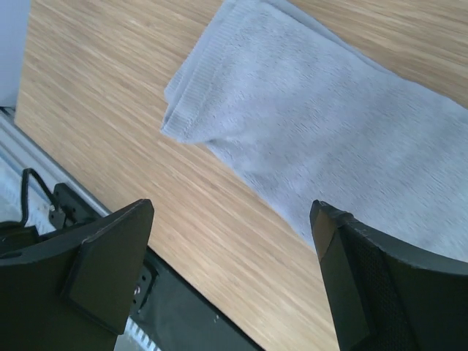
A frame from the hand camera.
Operator check: the light grey towel at (312,122) left or right of TCP?
Answer:
Right
How far forward, along the gripper's axis, is the light grey towel at (312,122) from the tips of the jaws, in mm?
Answer:
92mm
